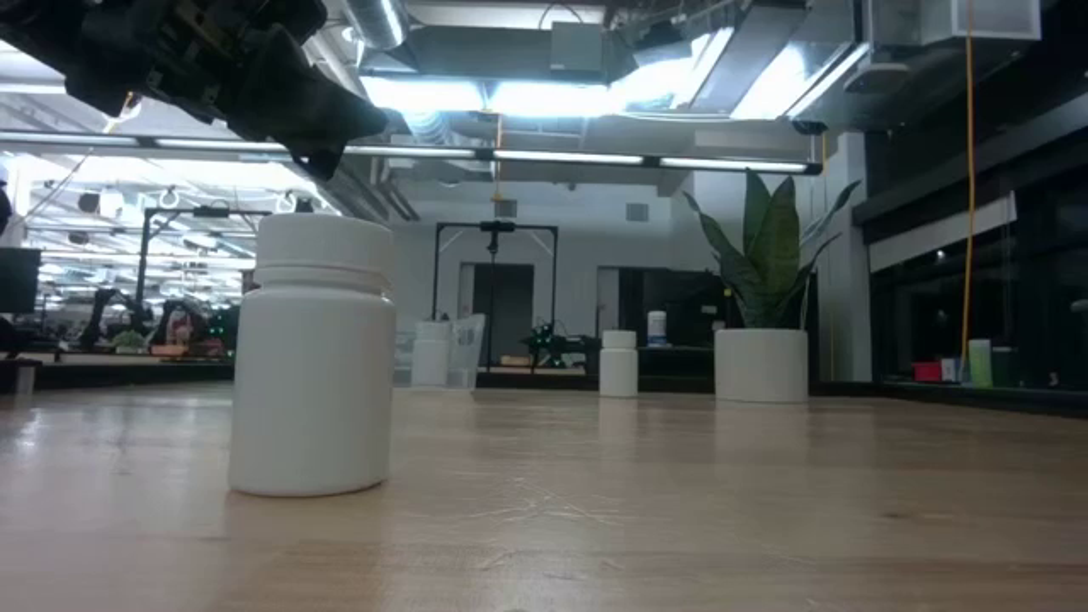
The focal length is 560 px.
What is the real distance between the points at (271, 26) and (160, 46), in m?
0.071
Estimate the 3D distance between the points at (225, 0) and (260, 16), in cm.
2.0
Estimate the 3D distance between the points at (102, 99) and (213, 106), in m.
0.111
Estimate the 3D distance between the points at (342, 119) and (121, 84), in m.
0.163
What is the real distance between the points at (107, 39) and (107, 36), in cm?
0.2
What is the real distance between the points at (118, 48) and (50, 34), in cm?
5.5
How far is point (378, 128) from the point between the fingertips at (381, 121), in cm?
0.5
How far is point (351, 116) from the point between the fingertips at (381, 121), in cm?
1.8
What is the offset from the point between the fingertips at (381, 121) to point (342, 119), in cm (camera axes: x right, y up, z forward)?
-2.2, -0.2, -0.8
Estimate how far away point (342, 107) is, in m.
0.344
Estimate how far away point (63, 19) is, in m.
0.362
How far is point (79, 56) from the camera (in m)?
0.363
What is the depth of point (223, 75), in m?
0.328
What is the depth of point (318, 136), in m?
0.361
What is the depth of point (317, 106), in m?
0.342
